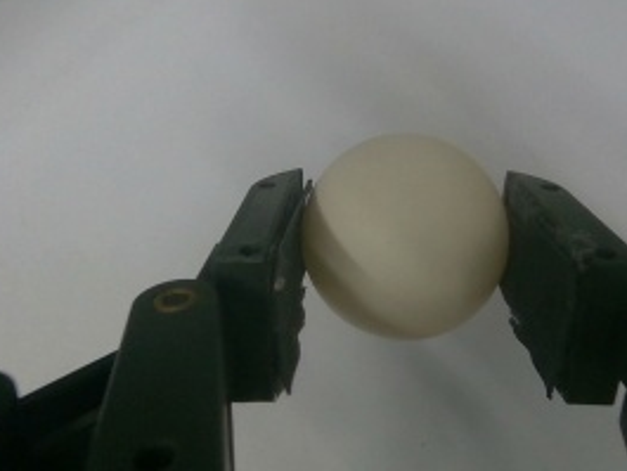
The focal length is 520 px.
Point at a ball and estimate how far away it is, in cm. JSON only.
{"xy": [403, 249], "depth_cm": 8.9}
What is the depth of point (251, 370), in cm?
7.6
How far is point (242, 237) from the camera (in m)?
0.081
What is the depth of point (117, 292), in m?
0.176
